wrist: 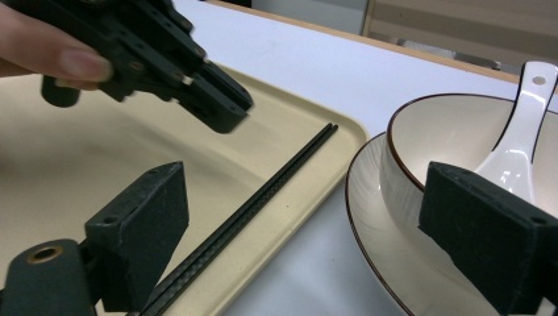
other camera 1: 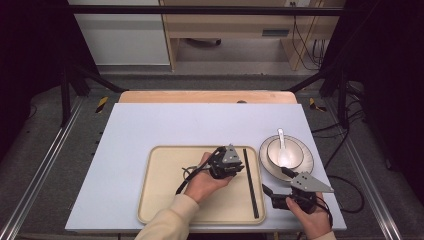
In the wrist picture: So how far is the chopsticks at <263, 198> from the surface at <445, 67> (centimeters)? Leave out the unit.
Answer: 32.5
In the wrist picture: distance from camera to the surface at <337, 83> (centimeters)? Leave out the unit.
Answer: 33.1
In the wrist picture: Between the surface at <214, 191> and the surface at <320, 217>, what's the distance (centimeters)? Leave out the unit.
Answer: 7.3
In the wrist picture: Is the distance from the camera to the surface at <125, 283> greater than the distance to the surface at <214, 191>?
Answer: no
